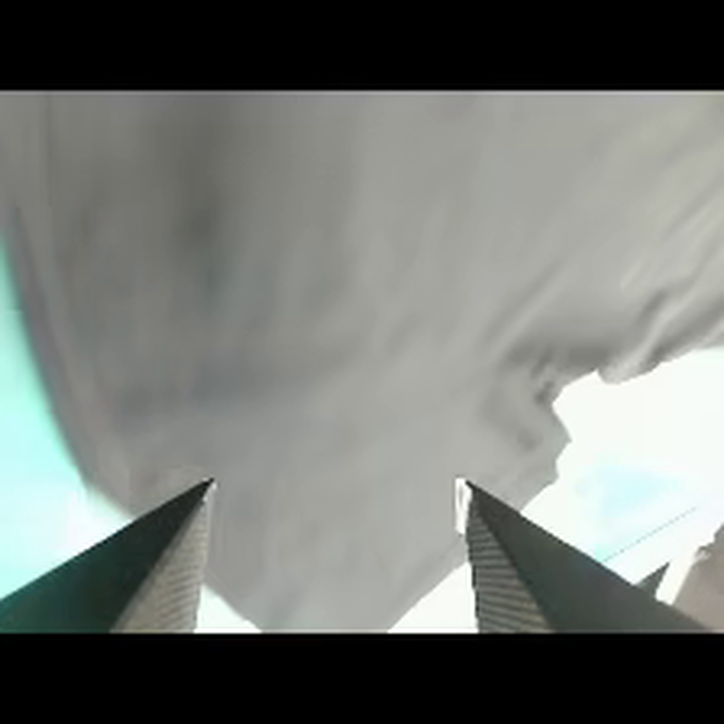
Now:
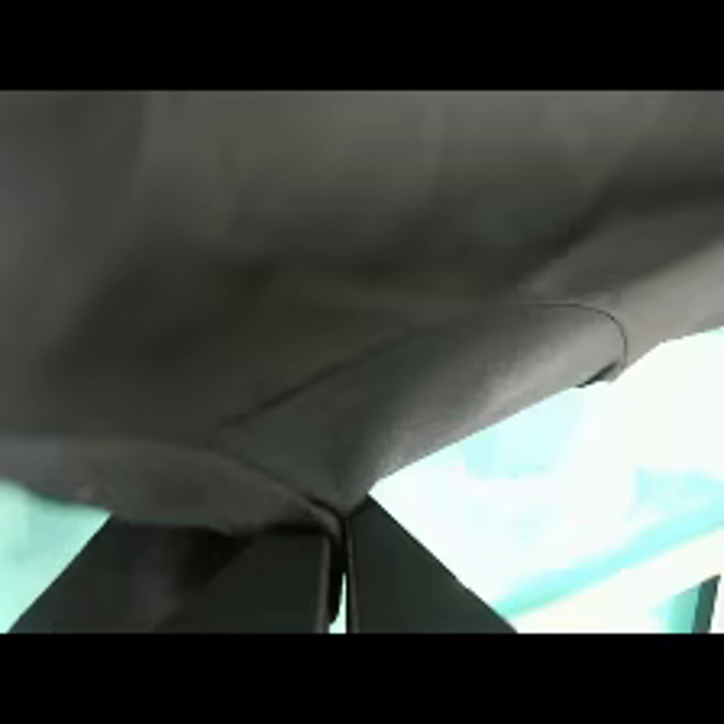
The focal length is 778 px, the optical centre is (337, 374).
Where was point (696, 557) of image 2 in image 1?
[664, 542]
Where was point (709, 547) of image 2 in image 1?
[675, 534]
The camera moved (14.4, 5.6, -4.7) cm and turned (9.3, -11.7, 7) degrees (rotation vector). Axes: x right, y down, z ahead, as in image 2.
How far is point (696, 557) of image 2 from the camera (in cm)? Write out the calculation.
In image 1: (664, 542)
Lens distortion: small
With the camera's turn undone = (664, 542) rotated by (-9.3, 11.7, -7) degrees = (926, 651)
Disparity in x = 926 − 696 = 230 px
Pixels from centre = 926 − 337 = 589 px
Depth = (focal length × move right − pixels from centre × move ahead) ÷ disparity = (778 × 14.4 − 589 × (-4.7)) ÷ 230 = (11203.2 − (-2768.3)) ÷ 230 = 13971.5 ÷ 230 = 60.7 cm
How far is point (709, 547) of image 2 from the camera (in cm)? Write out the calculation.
In image 1: (675, 534)
Lens distortion: small
With the camera's turn undone = (675, 534) rotated by (-9.3, 11.7, -7) degrees = (938, 640)
Disparity in x = 938 − 709 = 229 px
Pixels from centre = 938 − 337 = 601 px
Depth = (focal length × move right − pixels from centre × move ahead) ÷ disparity = (778 × 14.4 − 601 × (-4.7)) ÷ 229 = (11203.2 − (-2824.7)) ÷ 229 = 14027.9 ÷ 229 = 61.3 cm
